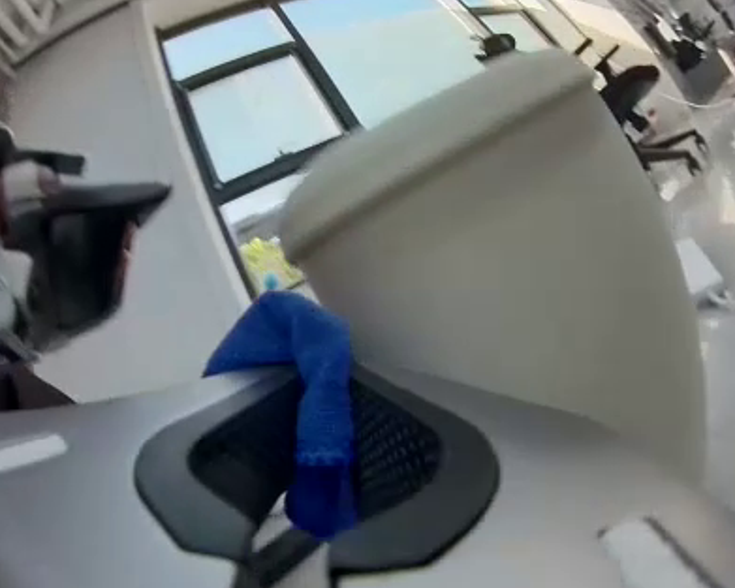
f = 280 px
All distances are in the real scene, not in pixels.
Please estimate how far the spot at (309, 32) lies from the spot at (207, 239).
approx. 1.71m
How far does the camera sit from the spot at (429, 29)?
approx. 1.67m
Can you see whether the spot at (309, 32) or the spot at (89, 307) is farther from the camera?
the spot at (309, 32)
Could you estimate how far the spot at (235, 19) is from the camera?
approx. 1.32m
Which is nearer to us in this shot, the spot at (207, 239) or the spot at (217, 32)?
the spot at (207, 239)
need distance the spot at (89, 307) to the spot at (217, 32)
approx. 2.37m
